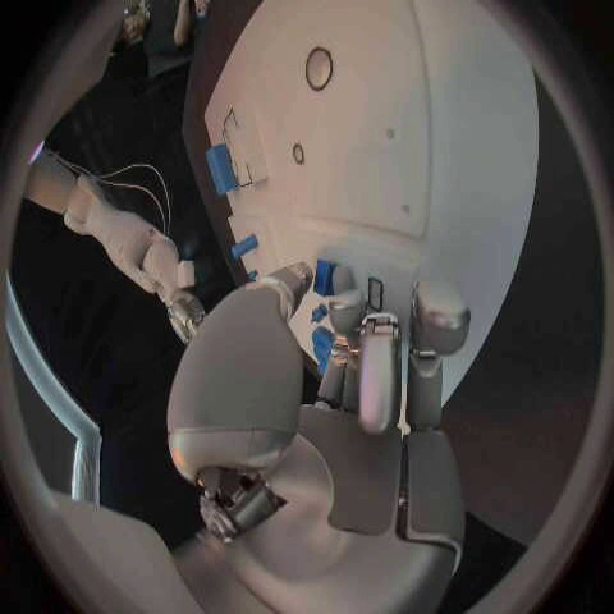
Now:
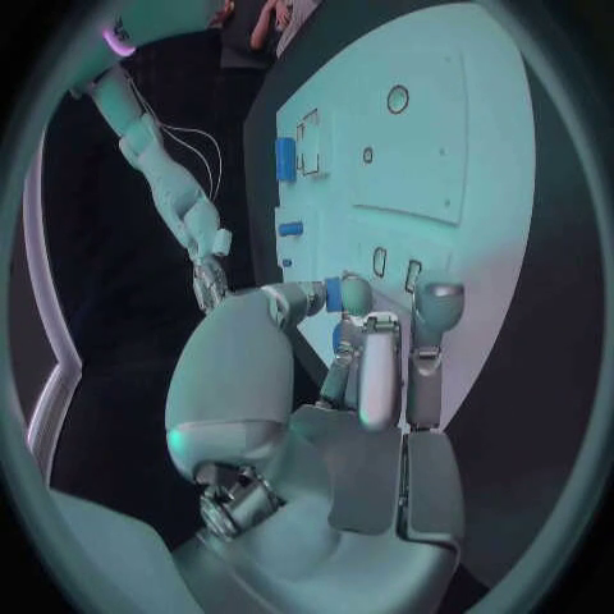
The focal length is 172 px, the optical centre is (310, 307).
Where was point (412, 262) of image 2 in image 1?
[372, 280]
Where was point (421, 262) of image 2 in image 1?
[382, 281]
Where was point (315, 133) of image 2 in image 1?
[239, 138]
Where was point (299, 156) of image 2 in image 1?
[233, 166]
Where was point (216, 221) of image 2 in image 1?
[175, 255]
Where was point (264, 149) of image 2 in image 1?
[205, 158]
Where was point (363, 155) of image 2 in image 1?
[294, 154]
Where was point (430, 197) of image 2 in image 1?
[383, 201]
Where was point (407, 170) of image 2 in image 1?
[348, 168]
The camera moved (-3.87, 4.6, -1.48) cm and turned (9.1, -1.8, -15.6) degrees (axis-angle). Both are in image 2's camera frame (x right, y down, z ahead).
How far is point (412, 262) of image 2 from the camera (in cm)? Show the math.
Same point in image 1: (372, 280)
Lens distortion: too large to triangulate
Estimated depth ~ 12.9 cm
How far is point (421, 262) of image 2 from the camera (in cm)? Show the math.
Same point in image 1: (382, 281)
Lens distortion: too large to triangulate
Estimated depth ~ 12.1 cm
